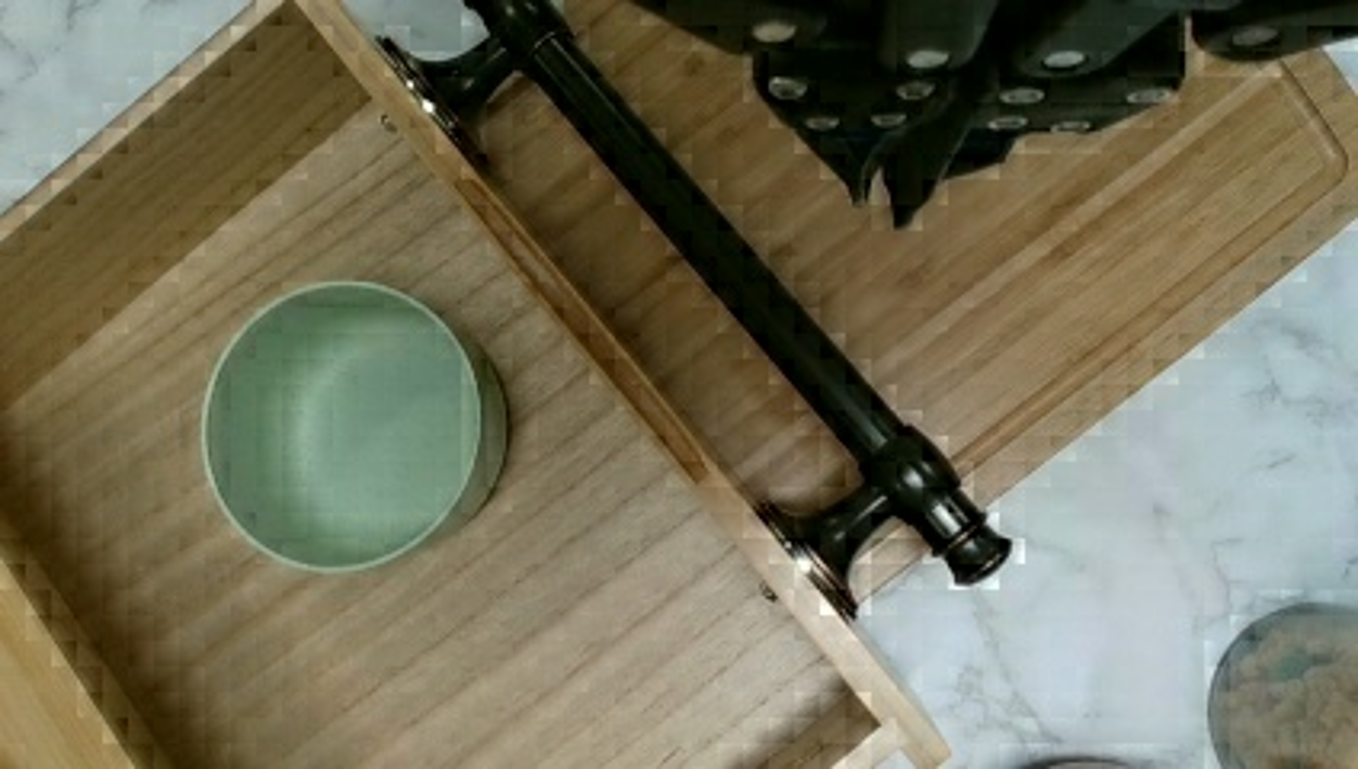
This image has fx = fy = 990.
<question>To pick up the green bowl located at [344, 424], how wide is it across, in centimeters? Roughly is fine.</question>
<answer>About 11cm</answer>
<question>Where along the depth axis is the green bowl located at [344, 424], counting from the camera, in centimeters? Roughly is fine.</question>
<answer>About 42cm</answer>
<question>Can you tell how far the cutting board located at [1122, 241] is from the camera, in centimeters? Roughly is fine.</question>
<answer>About 42cm</answer>
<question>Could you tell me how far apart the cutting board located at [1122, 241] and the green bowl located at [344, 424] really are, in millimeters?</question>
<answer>About 338mm</answer>
